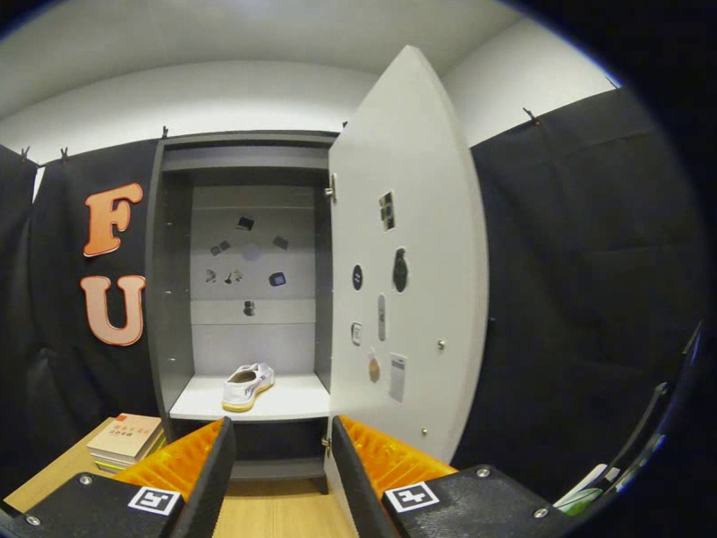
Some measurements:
Guess how far the shoe cabinet @ (241, 260) is from the lens. (Unit: cm) Answer: Approximately 83.7 centimetres.
Please report the distance between the lens and point (202, 122). (Unit: cm) Answer: Approximately 107.7 centimetres.
Say which is more distant from the camera: point (154, 125) or point (115, 320). Answer: Point (154, 125).
Estimate the distance between the camera and point (34, 267). (Unit: cm) Answer: Approximately 67.2 centimetres.
Camera distance of point (55, 286)? (Unit: cm) Answer: Approximately 72.4 centimetres.
quick q: point (31, 305) under 50 centimetres from the cam? True or false? Answer: False.
How far is it from point (55, 286) over to the shoe cabinet @ (241, 260)? (Unit: cm) Answer: Approximately 88.8 centimetres.
What's the spatial distance between point (34, 267) and point (31, 305)? (Unit: cm) Answer: Approximately 20.2 centimetres.
